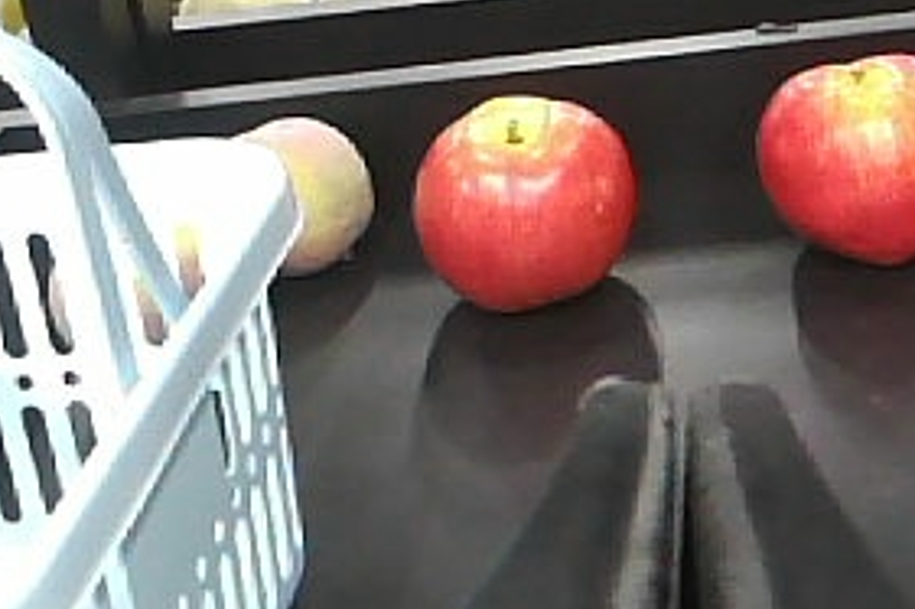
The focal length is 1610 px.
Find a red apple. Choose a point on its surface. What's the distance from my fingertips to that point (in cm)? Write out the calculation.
Where the fingertips would meet: at (674, 507), depth ≈ 12.0 cm
Red apple: at (867, 148), depth ≈ 68.7 cm
Forward = object depth - fingertip depth = 68.7 - 12.0 = 56.7 cm
Right of the fingertips ≈ 8.3 cm
Down from the fingertips ≈ -1.2 cm
Total distance = √(forward² + right² + down²) = √(56.7² + 8.3² + (-1.2)²) = 57.3 cm
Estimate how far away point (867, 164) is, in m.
0.686
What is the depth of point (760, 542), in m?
0.091
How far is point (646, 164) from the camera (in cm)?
82.9
